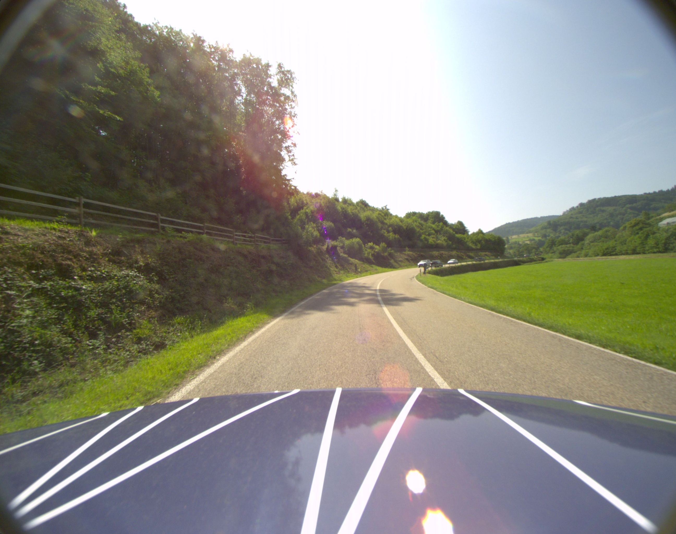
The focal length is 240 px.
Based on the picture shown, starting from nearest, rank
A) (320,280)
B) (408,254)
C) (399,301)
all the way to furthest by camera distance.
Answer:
(399,301) < (320,280) < (408,254)

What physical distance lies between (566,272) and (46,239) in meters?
51.4

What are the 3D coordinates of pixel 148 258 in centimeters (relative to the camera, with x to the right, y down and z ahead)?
(-663, -40, 824)

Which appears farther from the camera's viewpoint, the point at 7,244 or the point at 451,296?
the point at 451,296

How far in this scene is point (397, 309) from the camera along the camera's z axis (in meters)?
8.73

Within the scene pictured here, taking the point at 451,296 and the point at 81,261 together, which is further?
the point at 451,296

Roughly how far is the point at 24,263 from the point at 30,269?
26cm

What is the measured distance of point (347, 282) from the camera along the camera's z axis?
73.5 ft

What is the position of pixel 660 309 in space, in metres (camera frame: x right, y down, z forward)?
(15.95, 1.97, 11.80)

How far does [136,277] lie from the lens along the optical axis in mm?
7319

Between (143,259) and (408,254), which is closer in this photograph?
(143,259)

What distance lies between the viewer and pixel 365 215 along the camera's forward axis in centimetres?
6806

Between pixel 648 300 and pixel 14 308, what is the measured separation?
87.4 ft

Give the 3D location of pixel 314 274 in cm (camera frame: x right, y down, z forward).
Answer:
(-240, 52, 2288)

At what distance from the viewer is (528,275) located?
4037 centimetres

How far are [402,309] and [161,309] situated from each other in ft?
25.1

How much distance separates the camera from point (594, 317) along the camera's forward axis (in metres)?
10.5

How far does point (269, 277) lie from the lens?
14.7 meters

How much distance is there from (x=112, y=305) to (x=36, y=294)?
1.28 metres

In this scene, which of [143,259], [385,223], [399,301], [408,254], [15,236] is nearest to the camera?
[15,236]

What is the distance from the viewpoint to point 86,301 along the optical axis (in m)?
5.51

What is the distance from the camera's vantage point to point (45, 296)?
16.4 ft

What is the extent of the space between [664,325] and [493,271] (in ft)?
181
